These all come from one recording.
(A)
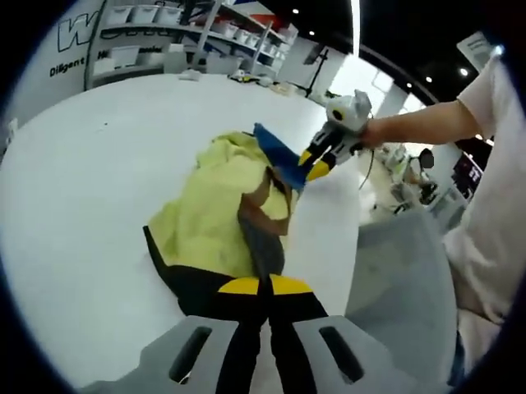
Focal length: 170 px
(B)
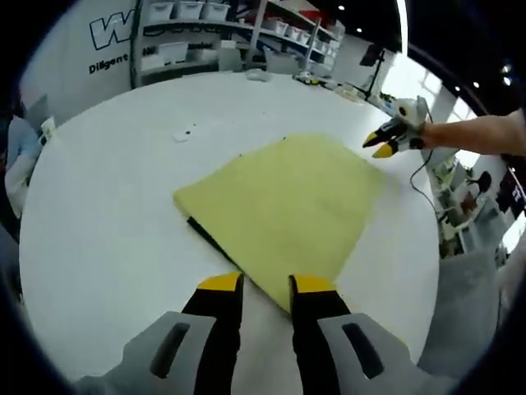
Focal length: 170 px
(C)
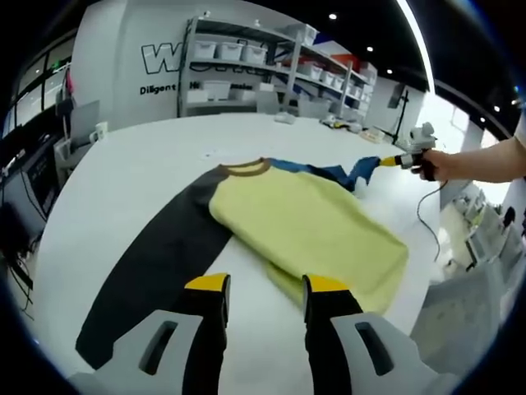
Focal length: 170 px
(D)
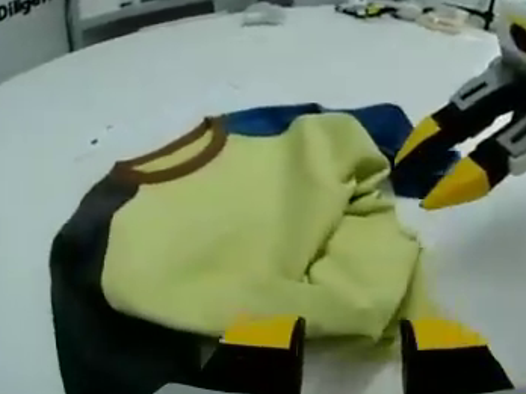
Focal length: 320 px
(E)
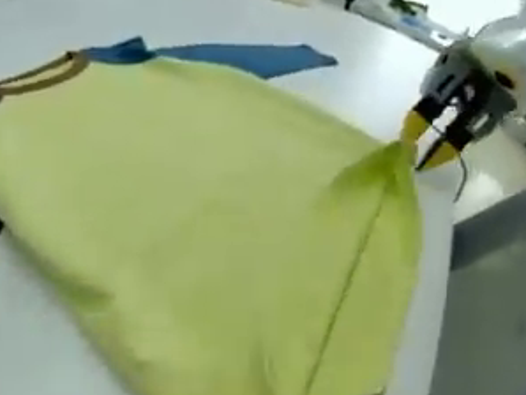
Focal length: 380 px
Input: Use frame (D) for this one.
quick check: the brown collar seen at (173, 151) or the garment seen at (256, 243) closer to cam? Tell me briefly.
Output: That would be the garment.
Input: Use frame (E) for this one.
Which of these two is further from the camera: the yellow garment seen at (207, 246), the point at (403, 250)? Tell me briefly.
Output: I'd go with the point at (403, 250).
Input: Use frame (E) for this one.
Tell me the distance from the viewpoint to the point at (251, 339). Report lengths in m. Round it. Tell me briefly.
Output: That's 0.17 m.
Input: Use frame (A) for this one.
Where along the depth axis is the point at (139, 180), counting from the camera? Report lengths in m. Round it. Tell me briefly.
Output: About 0.21 m.
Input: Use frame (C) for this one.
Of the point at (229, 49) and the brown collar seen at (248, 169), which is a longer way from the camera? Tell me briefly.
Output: That would be the point at (229, 49).
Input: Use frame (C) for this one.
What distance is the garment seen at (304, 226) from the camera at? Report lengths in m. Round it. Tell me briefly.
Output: Depth: 0.29 m.
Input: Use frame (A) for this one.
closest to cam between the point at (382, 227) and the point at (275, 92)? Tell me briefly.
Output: That's the point at (382, 227).
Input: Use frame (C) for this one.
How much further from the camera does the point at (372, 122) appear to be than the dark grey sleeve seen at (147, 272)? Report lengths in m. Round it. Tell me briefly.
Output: 4.09 m behind.
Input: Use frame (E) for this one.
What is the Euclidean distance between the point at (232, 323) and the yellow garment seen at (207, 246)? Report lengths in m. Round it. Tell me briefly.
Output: Somewhere around 0.05 m.
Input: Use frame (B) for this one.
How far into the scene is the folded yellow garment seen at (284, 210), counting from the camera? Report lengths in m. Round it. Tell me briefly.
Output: It's 0.23 m away.
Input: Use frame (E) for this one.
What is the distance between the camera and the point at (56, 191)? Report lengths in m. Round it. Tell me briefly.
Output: Around 0.20 m.
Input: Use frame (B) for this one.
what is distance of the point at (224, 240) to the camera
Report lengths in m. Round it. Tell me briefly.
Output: 0.18 m.
